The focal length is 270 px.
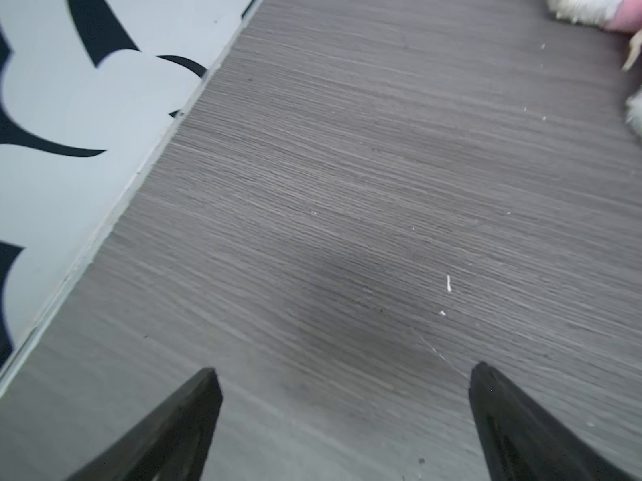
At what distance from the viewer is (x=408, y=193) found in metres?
0.197

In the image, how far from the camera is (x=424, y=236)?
0.184 m

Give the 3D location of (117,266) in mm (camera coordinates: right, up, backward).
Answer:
(-161, -19, -229)

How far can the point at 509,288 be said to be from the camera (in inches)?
6.46

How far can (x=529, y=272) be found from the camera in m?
0.165

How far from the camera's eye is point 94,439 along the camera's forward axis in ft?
0.582

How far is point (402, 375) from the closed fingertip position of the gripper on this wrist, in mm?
79

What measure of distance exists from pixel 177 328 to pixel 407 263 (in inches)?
6.46

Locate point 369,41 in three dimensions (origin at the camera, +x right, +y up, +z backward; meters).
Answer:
(0.048, 0.185, -0.258)

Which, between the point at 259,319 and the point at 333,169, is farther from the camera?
the point at 333,169

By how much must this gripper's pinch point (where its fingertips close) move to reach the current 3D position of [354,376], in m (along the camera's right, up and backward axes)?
(0.013, -0.028, -0.066)

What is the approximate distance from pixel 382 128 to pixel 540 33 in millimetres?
174

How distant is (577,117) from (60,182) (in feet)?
1.370

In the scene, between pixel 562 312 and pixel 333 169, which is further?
pixel 333 169

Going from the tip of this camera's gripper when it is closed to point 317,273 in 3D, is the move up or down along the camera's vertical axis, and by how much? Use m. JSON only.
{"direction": "up", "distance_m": 0.027}

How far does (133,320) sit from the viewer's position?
0.207m

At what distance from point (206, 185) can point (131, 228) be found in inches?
2.80

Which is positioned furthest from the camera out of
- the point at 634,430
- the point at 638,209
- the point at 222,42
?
the point at 222,42

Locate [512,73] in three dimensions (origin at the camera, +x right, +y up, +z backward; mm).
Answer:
(166, 136, -217)

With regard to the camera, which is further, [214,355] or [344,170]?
[344,170]

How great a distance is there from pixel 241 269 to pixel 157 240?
0.082 metres

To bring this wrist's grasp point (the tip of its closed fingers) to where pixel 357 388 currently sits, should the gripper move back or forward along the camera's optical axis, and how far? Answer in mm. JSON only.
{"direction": "forward", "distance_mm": 63}

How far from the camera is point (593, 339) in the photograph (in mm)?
147

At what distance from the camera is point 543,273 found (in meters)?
0.163

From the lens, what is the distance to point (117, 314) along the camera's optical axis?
0.694ft

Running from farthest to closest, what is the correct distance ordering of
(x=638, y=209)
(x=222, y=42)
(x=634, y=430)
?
(x=222, y=42) > (x=638, y=209) > (x=634, y=430)

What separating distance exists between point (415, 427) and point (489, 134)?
201 millimetres
